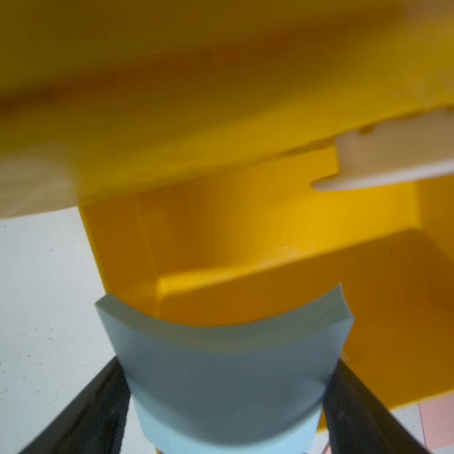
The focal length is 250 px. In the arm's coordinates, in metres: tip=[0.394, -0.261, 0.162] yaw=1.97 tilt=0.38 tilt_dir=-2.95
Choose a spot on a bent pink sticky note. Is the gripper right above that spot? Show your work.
Bent pink sticky note: pixel (445, 421)
Where the gripper would land: (223, 288)
Offset right in the image ≈ 0.250 m
Offset up in the image ≈ -0.176 m
Image right, in the arm's axes = (cos(yaw), sin(yaw)) = (cos(1.97), sin(1.97)) = (-0.389, 0.921)
Image up, in the arm's axes = (-sin(yaw), cos(yaw)) = (-0.921, -0.389)
Move = offset right · image right + offset up · image up = 0.250 · (-0.389, 0.921) + (-0.176) · (-0.921, -0.389) = (0.065, 0.299) m
Target = tip + move = (0.394, -0.261) + (0.065, 0.299) = (0.459, 0.038) m
Distance to move = √(0.065² + 0.299²) = 0.306 m
Lined up (within 0.02 m)? 0.306 ≥ 0.02, so no
